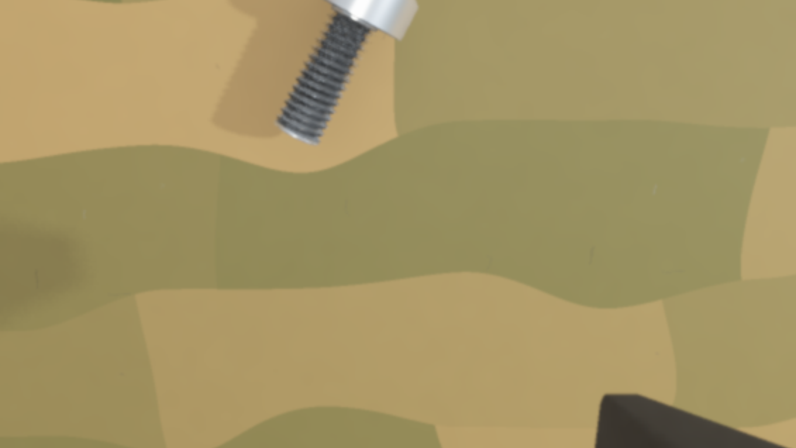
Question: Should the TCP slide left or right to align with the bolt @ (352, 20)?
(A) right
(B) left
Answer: (A)

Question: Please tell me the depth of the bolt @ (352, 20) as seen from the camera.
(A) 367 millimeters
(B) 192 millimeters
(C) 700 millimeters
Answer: (B)

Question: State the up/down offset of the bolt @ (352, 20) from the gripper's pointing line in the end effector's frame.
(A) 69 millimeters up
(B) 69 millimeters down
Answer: (A)

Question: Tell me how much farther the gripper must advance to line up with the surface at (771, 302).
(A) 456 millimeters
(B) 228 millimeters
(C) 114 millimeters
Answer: (C)

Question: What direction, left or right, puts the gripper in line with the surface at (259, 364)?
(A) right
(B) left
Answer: (B)

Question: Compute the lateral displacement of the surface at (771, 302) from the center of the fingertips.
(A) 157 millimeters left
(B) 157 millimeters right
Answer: (B)

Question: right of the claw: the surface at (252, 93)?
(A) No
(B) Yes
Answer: (A)

